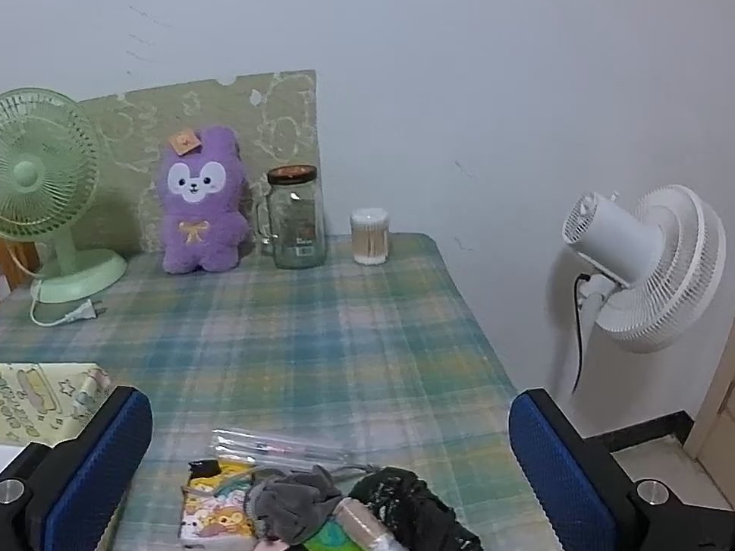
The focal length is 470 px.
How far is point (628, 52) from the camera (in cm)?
67.3
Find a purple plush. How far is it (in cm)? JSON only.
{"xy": [201, 184], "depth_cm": 66.4}
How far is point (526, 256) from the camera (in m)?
0.823
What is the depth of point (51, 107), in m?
0.511
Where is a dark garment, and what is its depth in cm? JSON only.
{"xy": [399, 496], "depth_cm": 26.2}
